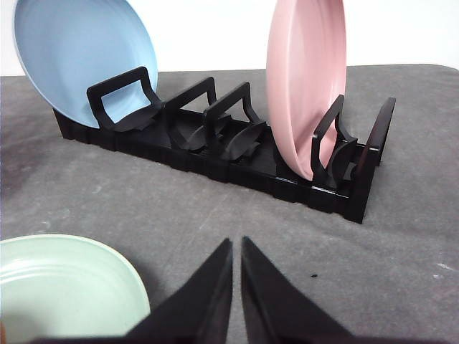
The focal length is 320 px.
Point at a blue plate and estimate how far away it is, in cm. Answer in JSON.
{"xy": [79, 57], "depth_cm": 42.8}
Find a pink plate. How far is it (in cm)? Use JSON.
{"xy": [305, 79], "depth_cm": 34.8}
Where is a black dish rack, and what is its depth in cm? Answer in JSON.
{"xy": [237, 154], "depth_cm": 36.8}
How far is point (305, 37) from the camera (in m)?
0.332
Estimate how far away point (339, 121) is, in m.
0.369
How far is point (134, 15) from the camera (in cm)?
47.5
